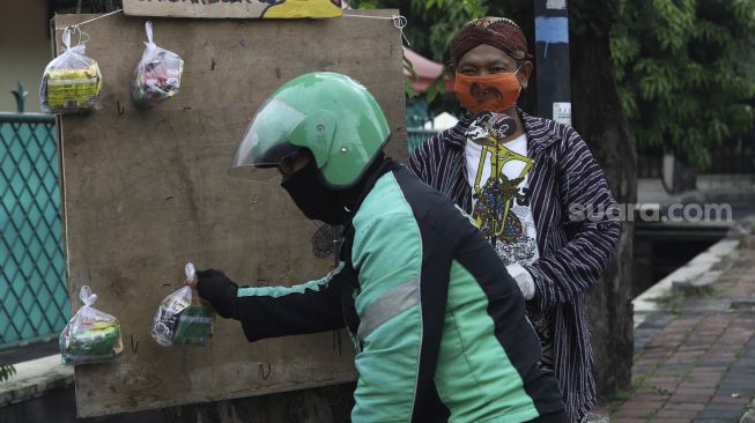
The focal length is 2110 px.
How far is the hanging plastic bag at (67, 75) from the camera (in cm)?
588.9
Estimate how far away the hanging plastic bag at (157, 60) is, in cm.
604.9
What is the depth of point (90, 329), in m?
6.00
